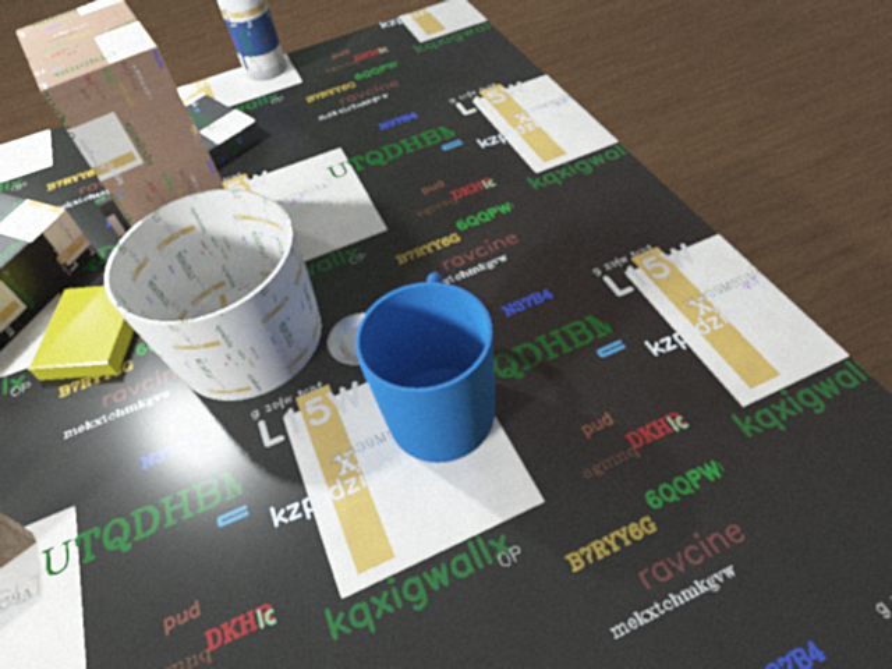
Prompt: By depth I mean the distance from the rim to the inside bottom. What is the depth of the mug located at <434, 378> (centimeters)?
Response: About 10 centimeters

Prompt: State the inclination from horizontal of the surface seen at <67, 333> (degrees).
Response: About 0 deg

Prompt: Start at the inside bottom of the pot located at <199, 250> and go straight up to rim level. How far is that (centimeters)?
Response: About 11 centimeters

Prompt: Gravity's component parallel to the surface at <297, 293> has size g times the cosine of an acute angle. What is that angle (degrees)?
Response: About 3 deg

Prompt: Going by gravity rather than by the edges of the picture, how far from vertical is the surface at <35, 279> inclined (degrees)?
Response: About 0 deg

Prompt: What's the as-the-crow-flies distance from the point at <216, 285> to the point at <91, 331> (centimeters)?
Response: About 12 centimeters

